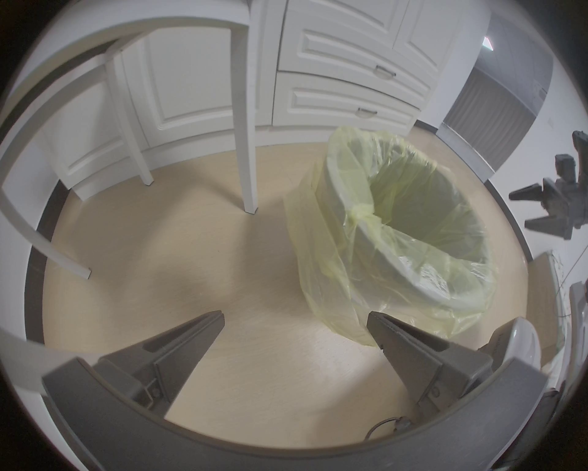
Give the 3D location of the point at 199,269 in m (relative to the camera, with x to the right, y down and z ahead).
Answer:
(-0.189, 0.069, 0.289)

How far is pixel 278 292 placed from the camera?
293mm

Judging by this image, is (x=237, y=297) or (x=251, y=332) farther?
(x=237, y=297)

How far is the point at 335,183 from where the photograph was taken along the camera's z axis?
0.111m

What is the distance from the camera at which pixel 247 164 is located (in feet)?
0.837

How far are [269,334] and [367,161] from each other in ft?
1.015

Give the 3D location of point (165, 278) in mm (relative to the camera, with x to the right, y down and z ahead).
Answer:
(-263, 87, 267)

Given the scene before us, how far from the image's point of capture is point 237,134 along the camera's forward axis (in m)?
0.209

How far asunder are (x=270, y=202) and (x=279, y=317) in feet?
0.890

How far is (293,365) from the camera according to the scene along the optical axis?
0.756ft

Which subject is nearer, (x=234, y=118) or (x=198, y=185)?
(x=234, y=118)

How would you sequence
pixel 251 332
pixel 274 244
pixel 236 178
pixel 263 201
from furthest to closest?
pixel 236 178
pixel 263 201
pixel 274 244
pixel 251 332

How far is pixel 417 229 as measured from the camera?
0.219 m

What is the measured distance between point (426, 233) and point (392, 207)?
0.074 metres

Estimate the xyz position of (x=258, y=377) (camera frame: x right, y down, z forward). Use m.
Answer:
(-0.061, 0.241, 0.212)

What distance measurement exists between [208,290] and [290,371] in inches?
8.29

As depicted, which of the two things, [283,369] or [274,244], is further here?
[274,244]

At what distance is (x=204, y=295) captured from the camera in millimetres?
267

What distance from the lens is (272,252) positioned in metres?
0.332

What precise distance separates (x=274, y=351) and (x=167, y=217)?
0.388 metres

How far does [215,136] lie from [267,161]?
0.195m

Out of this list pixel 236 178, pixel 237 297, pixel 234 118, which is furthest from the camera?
pixel 236 178

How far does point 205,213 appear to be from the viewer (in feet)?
1.167
